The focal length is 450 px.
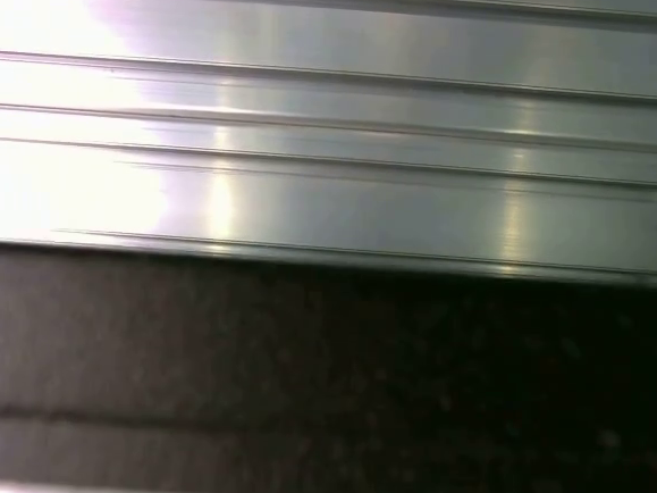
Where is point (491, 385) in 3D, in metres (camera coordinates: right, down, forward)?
(0.048, 0.041, 0.129)

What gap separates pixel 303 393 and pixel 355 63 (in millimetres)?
146

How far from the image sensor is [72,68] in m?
0.21

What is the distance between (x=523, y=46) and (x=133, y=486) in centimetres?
24.6

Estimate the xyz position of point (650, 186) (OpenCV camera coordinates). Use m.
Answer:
(0.148, -0.027, 0.200)

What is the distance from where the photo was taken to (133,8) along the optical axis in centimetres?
20.9

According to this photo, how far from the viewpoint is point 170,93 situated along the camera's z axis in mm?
206

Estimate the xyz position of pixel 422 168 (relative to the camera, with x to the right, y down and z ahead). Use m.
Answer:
(0.043, -0.036, 0.205)

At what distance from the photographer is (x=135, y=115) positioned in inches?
8.15

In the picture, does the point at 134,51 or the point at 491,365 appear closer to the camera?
the point at 491,365

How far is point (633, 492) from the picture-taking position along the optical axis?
12.2cm

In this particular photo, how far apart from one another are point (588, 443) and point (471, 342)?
44 mm

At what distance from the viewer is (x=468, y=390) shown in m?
0.13

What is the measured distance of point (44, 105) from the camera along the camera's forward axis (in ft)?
0.68

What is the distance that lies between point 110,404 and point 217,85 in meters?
0.14

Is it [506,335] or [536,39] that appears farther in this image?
[536,39]

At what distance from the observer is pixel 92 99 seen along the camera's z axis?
0.21 meters

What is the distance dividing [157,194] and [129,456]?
110 mm

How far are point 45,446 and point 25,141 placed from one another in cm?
13.4

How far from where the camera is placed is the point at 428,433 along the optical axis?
0.12m

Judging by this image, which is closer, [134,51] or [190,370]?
[190,370]
